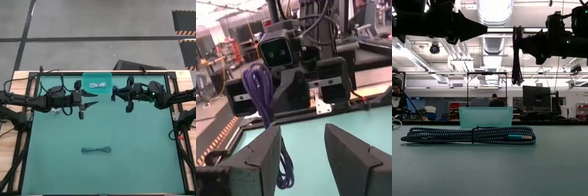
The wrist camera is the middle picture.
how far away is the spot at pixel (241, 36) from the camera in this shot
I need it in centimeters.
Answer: approx. 482 centimeters
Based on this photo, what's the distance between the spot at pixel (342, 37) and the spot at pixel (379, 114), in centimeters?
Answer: approx. 62 centimeters
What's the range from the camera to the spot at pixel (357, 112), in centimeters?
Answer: approx. 58 centimeters
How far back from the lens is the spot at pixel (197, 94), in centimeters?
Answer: approx. 390 centimeters
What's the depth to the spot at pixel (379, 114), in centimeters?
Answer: approx. 54 centimeters
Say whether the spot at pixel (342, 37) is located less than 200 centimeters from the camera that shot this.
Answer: yes
